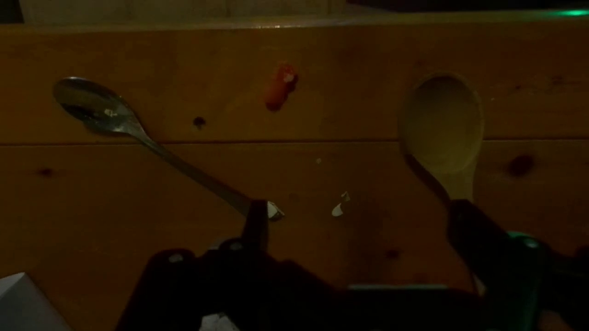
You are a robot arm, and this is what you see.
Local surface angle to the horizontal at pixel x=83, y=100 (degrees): 26
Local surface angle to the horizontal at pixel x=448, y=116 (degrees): 7
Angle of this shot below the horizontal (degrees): 67
